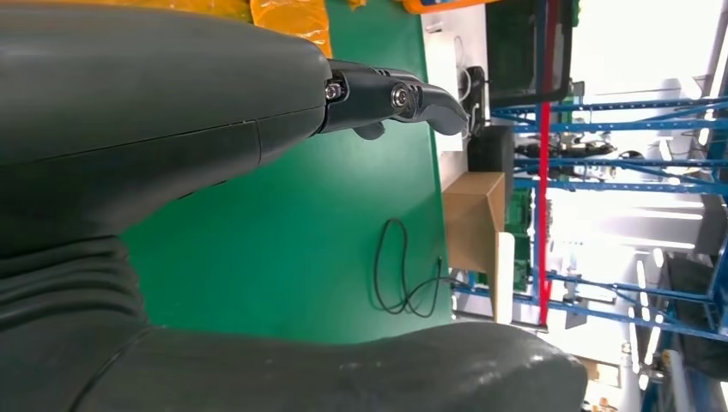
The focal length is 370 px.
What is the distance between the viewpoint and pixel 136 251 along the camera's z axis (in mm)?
282
